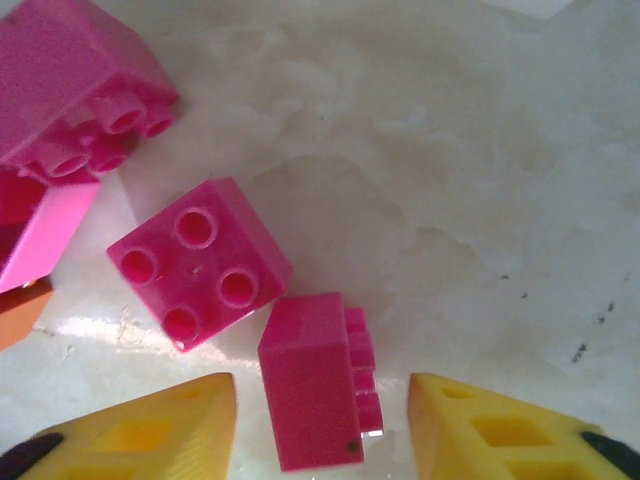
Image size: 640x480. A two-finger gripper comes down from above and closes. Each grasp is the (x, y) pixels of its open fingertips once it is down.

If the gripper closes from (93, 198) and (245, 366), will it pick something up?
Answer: No

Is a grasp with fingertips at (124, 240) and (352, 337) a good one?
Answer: No

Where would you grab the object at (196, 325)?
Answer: [[134, 307], [297, 201]]

